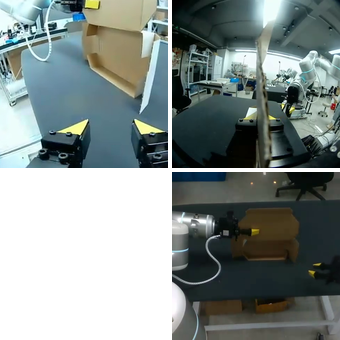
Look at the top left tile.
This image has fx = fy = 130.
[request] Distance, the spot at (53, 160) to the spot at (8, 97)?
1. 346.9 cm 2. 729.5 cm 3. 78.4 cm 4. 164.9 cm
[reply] 4
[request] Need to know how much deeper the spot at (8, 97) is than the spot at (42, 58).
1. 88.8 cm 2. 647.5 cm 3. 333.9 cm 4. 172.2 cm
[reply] 1
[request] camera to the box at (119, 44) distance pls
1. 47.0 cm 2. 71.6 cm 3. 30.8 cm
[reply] 3
